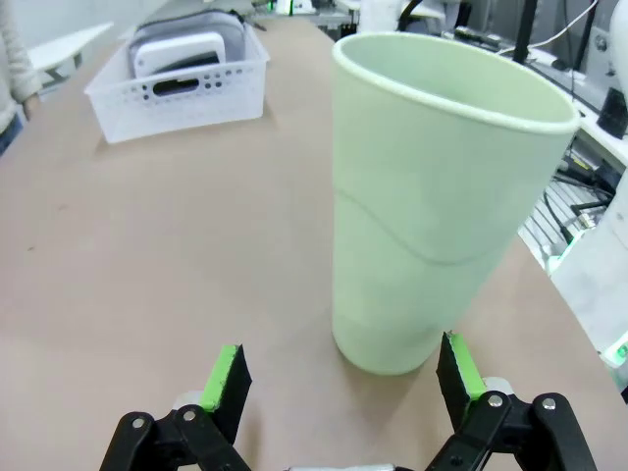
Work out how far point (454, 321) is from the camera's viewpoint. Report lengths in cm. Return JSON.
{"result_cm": 15.5}
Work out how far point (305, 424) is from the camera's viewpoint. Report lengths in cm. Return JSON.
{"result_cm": 17.0}
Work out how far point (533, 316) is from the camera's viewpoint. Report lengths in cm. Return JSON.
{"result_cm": 21.8}
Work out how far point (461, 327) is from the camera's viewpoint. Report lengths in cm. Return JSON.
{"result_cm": 21.4}
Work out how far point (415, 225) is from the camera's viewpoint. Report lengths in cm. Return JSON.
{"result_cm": 10.3}
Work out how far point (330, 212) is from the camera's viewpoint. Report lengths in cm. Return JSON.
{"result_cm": 28.8}
